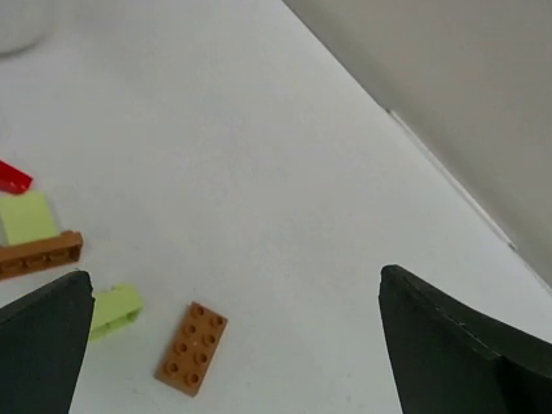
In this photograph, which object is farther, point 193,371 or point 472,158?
point 472,158

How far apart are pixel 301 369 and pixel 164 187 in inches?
7.58

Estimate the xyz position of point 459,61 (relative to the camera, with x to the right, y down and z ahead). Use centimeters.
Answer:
(20.9, -16.6, 60.1)

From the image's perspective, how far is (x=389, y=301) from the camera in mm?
139

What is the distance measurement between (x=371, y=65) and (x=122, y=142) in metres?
0.37

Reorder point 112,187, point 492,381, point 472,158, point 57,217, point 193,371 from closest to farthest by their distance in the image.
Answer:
point 492,381 < point 193,371 < point 57,217 < point 112,187 < point 472,158

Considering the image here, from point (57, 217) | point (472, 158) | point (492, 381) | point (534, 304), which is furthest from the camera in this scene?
point (472, 158)

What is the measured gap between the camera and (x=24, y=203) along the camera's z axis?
0.36m

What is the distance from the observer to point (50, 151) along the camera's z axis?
1.398 ft

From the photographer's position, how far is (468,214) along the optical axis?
0.61m

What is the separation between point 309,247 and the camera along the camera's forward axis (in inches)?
19.06

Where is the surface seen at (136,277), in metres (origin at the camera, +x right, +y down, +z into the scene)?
(-0.108, 0.055, 0.396)

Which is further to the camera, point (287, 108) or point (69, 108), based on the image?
point (287, 108)

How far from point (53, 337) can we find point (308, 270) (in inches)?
14.23

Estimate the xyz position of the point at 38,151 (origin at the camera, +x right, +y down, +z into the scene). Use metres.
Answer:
(-0.197, -0.046, 0.421)

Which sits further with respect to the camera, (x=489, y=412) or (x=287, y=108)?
(x=287, y=108)

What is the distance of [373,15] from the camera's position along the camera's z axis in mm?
655

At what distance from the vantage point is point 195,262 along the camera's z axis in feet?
1.40

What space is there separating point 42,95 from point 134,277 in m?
0.19

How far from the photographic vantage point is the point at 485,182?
0.64 m

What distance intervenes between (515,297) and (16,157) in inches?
20.12

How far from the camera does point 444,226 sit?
0.58 metres

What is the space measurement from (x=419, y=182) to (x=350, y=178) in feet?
0.32
